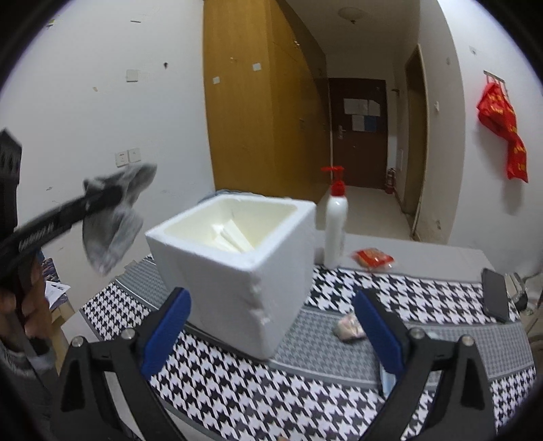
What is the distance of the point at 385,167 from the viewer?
3.239m

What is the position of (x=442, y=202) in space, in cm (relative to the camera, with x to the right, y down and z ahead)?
(127.5, -21.6, 115.8)

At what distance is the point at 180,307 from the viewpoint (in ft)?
0.314

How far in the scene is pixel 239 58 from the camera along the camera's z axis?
1135mm

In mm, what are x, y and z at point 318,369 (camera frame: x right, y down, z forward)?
(60, 179, 221)

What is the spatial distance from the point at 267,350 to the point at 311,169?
236.4 cm

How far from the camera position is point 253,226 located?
1.138 ft

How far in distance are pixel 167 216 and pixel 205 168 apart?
532 mm

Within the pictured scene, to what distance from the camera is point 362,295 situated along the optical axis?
0.098m

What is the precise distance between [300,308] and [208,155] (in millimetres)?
1591

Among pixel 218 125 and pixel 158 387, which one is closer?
pixel 158 387

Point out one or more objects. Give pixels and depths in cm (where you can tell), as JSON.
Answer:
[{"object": "white pump bottle", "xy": [336, 230], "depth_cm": 36.8}, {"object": "dark phone", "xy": [495, 299]}, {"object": "pinkish wad", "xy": [350, 327], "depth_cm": 24.8}, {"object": "foam box", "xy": [238, 278], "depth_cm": 17.7}, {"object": "houndstooth cloth", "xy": [424, 299], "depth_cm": 29.0}, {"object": "red packet", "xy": [373, 258], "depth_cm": 38.9}]

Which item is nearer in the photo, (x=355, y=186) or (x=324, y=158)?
(x=324, y=158)

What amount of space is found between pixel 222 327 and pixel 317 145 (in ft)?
9.053

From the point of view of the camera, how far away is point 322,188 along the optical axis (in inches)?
123.02

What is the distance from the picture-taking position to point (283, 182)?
5.306 feet

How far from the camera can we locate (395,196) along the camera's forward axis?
2984mm
